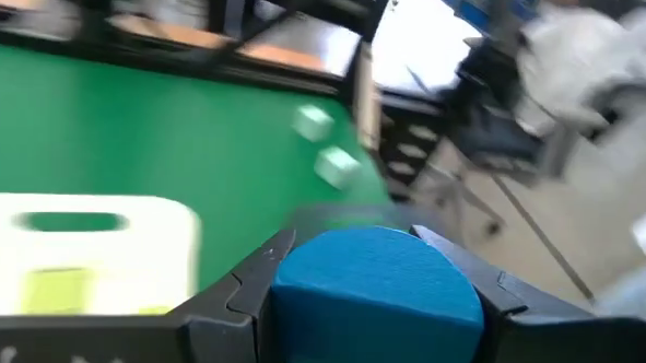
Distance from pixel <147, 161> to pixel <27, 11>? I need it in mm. 293
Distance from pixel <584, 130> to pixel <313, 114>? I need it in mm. 1355
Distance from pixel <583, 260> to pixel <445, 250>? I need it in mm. 2260
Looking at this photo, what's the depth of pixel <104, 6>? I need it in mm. 427
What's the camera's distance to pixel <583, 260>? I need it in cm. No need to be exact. 186
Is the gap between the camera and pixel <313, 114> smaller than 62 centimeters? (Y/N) Y
